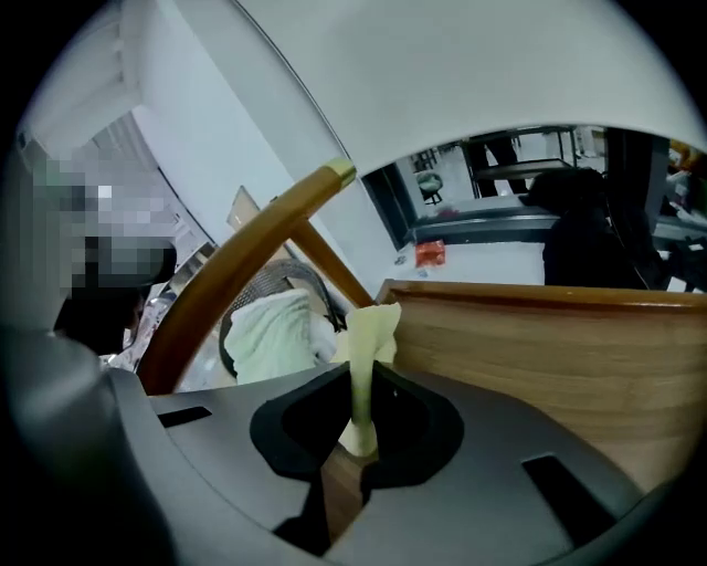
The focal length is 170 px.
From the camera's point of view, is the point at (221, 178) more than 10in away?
Yes

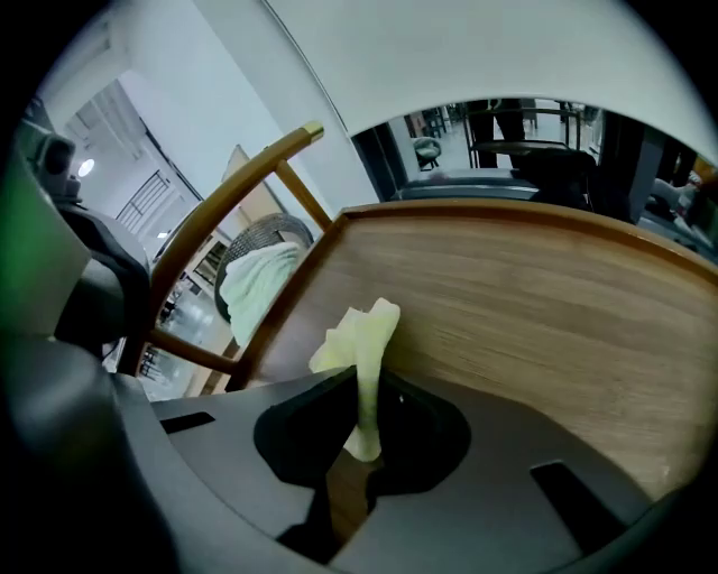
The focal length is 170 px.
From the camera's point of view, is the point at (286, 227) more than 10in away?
Yes

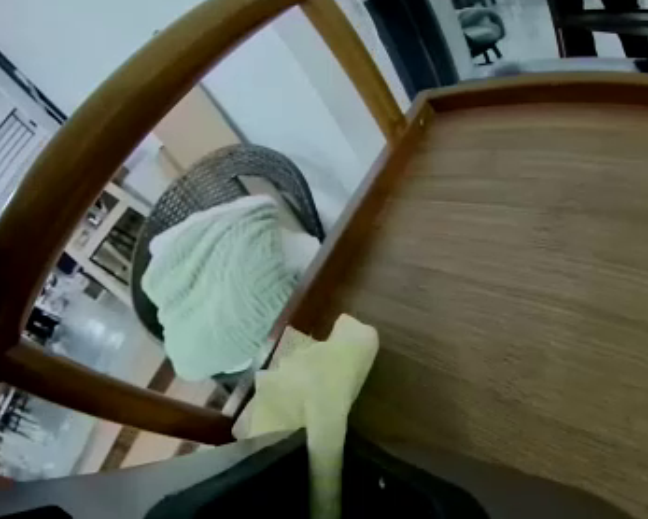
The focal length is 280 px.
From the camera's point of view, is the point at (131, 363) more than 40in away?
Yes

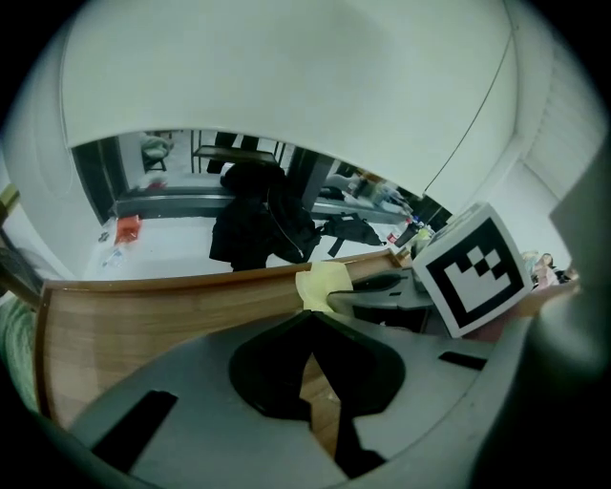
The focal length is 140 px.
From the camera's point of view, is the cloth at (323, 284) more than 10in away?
No

